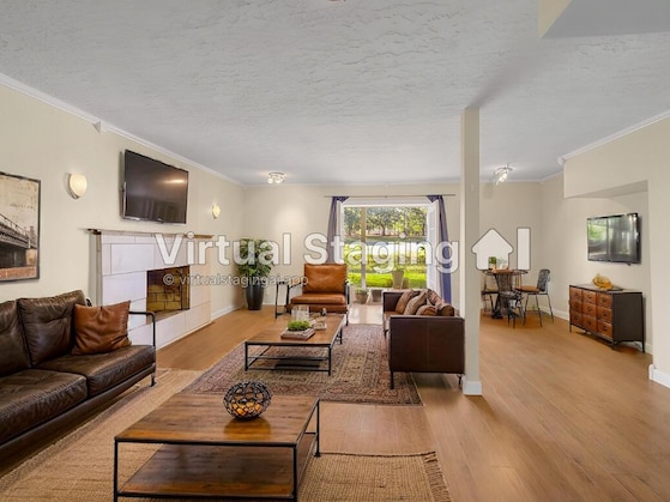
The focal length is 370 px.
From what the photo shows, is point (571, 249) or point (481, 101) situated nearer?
point (481, 101)

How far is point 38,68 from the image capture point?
2.73 metres

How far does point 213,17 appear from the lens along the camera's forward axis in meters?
2.08

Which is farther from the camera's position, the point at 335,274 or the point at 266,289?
the point at 266,289

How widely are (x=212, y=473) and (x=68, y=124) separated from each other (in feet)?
11.0

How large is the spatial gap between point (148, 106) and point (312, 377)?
9.68 ft

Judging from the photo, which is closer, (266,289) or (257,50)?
(257,50)

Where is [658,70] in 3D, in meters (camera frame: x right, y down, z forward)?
(2.31, -1.29, 2.60)

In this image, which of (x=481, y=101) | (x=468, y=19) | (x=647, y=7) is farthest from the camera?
(x=481, y=101)

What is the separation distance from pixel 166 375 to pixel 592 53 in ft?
14.4

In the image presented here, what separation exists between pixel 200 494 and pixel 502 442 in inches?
73.8

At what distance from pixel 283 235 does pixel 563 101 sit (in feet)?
18.1

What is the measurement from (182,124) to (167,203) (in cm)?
134

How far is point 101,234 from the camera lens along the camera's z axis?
3814mm

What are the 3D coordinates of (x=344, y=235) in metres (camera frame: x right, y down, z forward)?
(0.21, -0.33, 7.82)

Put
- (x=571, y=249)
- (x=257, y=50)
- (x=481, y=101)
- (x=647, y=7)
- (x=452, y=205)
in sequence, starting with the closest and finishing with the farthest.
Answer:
(x=647, y=7), (x=257, y=50), (x=481, y=101), (x=571, y=249), (x=452, y=205)

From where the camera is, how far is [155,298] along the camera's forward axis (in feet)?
16.8

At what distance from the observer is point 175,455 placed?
2.04 meters

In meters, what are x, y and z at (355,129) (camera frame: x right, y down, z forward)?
(0.23, -1.32, 4.07)

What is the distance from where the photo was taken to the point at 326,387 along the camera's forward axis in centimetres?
338

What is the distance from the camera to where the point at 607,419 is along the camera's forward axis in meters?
2.72

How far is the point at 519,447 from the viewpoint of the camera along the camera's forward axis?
7.79 feet

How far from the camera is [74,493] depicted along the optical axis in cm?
197
